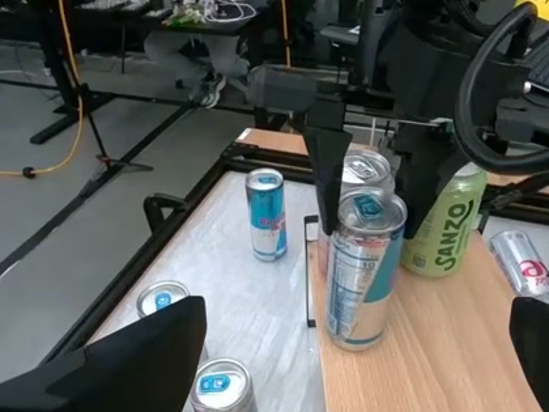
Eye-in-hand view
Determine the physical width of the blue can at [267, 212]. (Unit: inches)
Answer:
1.9 inches
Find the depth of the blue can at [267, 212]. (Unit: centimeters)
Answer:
The blue can at [267, 212] sits about 58.9 centimeters away.
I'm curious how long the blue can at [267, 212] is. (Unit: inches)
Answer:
It comes to about 5.5 inches.
